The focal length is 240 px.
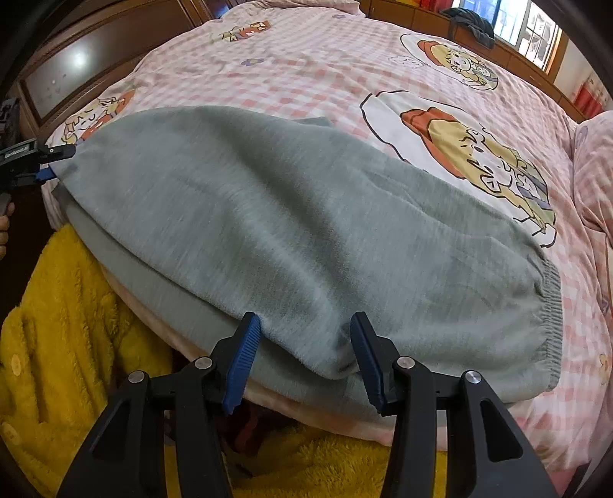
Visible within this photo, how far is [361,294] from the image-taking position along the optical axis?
0.429 feet

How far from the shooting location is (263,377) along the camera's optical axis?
0.12 meters

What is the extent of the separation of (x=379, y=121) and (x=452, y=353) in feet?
0.84

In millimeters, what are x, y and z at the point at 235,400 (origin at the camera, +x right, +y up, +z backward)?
(-25, -50, -69)

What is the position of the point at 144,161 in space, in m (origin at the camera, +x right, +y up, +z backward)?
(-0.168, 0.099, -0.186)

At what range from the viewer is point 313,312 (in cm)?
12.7

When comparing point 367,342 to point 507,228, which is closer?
point 367,342

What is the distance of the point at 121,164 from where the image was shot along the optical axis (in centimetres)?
18.5

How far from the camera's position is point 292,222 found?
0.15 meters

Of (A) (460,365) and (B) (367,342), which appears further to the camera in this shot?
(A) (460,365)

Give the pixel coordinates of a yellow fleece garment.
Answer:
[58, 345]

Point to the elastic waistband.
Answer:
[552,307]

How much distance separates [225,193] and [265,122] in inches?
2.84

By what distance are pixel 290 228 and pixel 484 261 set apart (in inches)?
5.63

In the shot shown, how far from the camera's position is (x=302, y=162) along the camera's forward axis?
159mm

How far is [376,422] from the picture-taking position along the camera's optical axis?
113 mm

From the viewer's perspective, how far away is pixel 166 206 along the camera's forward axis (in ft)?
0.54

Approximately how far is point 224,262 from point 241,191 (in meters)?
0.06
